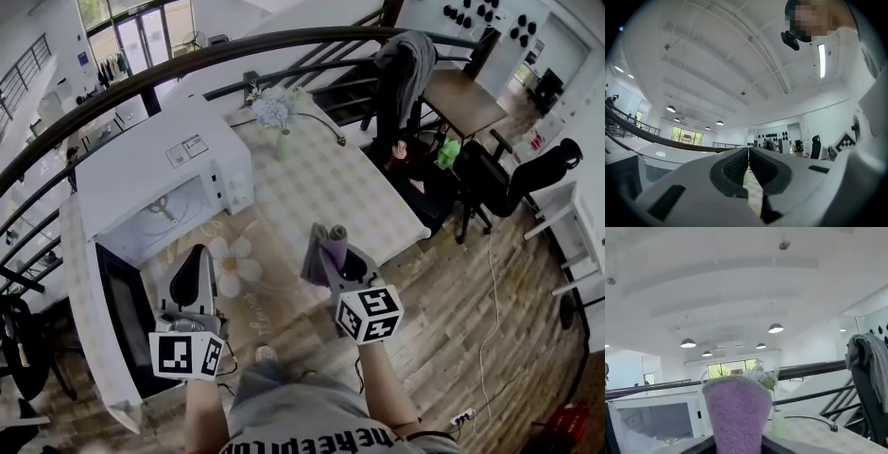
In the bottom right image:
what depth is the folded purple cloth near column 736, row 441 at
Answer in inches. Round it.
3 in.

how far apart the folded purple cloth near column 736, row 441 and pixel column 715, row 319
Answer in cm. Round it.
573 cm.

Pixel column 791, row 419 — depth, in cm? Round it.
63 cm.

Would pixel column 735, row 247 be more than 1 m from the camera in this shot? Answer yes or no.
Yes.

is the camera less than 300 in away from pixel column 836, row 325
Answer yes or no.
Yes.

